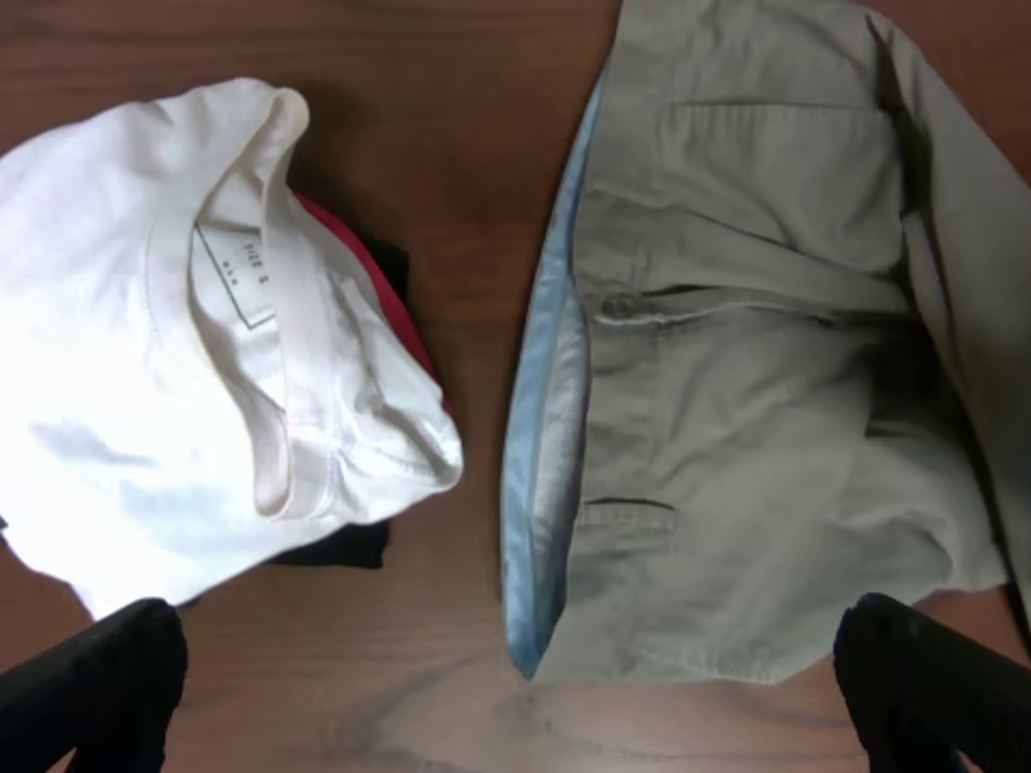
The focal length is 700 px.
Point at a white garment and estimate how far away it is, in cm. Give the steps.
Position in the image: (187, 417)
Edge pixels: (62, 129), (244, 569)
Apparent size = √((244 - 62)² + (569 - 129)²) = 476 px
Actual size ≈ 20.2 cm
Depth = focal length · actual size / apparent size = 700 · 20.2 / 476 = 29.7 cm
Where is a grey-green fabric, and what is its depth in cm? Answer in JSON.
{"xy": [855, 323], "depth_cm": 41.1}
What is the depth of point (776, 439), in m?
0.387
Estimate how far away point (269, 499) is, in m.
0.301
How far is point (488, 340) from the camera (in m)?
0.420
